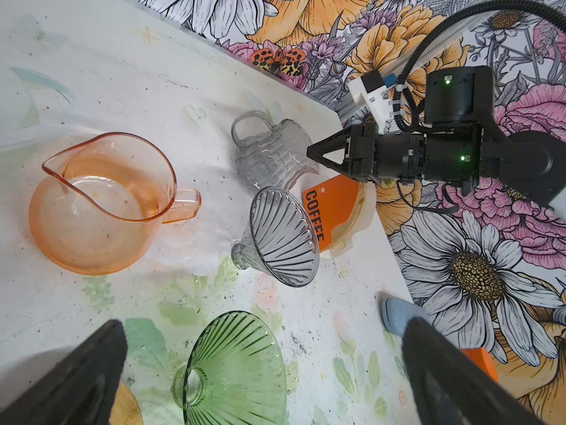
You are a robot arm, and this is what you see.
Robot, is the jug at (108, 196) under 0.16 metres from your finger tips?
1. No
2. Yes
1.
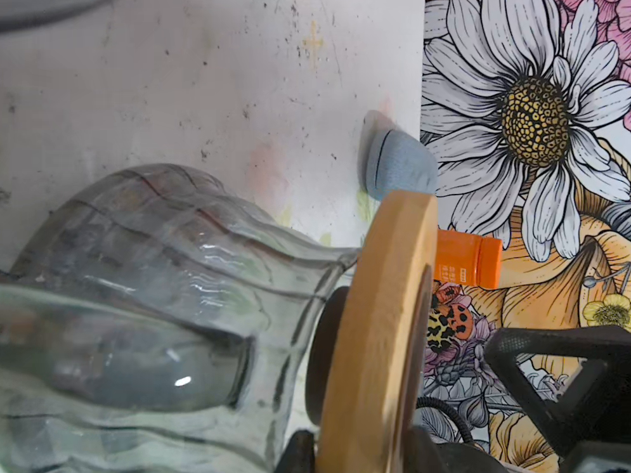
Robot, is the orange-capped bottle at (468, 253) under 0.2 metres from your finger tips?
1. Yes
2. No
2.
